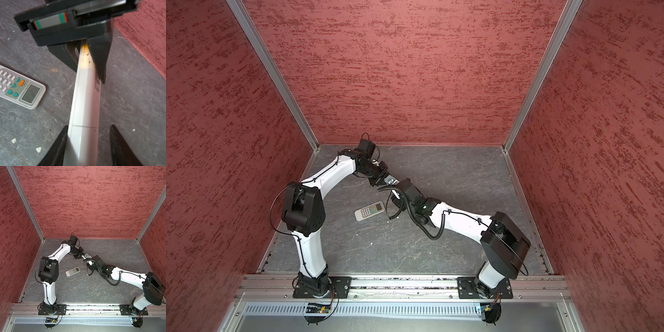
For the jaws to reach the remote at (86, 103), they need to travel zero millimetres left, twenty-three millimetres up and ten millimetres forward.
